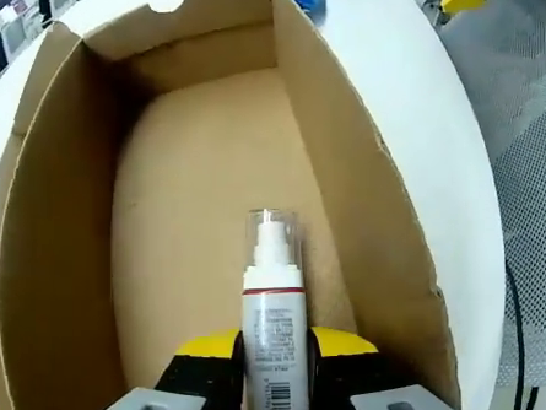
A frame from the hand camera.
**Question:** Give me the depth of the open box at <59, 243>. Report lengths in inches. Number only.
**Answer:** 4.2

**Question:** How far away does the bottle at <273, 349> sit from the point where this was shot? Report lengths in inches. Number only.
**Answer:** 3.8

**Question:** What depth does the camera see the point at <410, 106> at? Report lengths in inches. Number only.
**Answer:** 7.7

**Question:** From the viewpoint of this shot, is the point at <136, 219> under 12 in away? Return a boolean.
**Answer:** True

